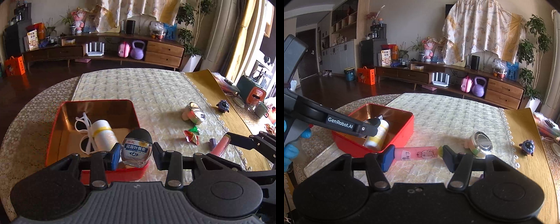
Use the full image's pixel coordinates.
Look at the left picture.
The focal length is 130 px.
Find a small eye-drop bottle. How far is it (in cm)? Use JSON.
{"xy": [137, 148], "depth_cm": 14.6}
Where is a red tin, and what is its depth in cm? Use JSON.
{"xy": [53, 131], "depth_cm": 22.7}
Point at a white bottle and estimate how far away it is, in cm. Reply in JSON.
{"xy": [103, 134], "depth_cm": 25.0}
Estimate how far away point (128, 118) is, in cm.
34.8
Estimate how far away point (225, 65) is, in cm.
141.2
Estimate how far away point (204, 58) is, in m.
1.636
